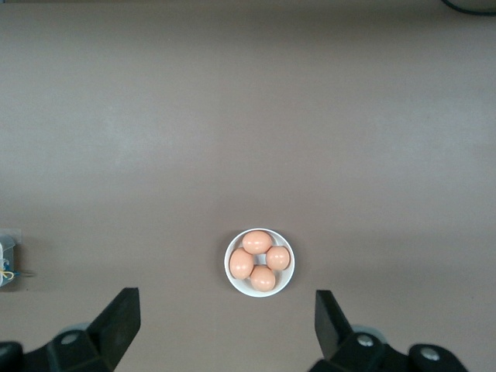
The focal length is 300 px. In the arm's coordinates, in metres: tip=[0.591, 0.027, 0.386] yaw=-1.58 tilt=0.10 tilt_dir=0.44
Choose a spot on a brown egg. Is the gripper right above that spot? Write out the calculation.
Brown egg: pixel (262, 278)
Spot straight below the gripper: (251, 214)
Gap right in the picture ~ 0.018 m
Gap up in the picture ~ -0.101 m
Picture right, in the arm's axes = (cos(yaw), sin(yaw)) = (cos(-1.58), sin(-1.58)) = (-0.009, -1.000)
Picture up, in the arm's axes = (-sin(yaw), cos(yaw)) = (1.000, -0.009)
Move = gap right * picture right + gap up * picture up = 0.018 * (-0.009, -1.000) + (-0.101) * (1.000, -0.009) = (-0.101, -0.017) m
Target = tip + move = (0.591, 0.027) + (-0.101, -0.017) = (0.490, 0.010) m
Length of the move = sqrt((-0.101)**2 + (-0.017)**2) = 0.102 m
Lined up (within 0.02 m)? 0.102 >= 0.02, so no
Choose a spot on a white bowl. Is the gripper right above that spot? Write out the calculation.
White bowl: pixel (283, 277)
Spot straight below the gripper: (251, 214)
Gap right in the picture ~ 0.055 m
Gap up in the picture ~ -0.104 m
Picture right, in the arm's axes = (cos(yaw), sin(yaw)) = (cos(-1.58), sin(-1.58)) = (-0.009, -1.000)
Picture up, in the arm's axes = (-sin(yaw), cos(yaw)) = (1.000, -0.009)
Move = gap right * picture right + gap up * picture up = 0.055 * (-0.009, -1.000) + (-0.104) * (1.000, -0.009) = (-0.104, -0.054) m
Target = tip + move = (0.591, 0.027) + (-0.104, -0.054) = (0.487, -0.027) m
Length of the move = sqrt((-0.104)**2 + (-0.054)**2) = 0.117 m
Lined up (within 0.02 m)? 0.117 >= 0.02, so no
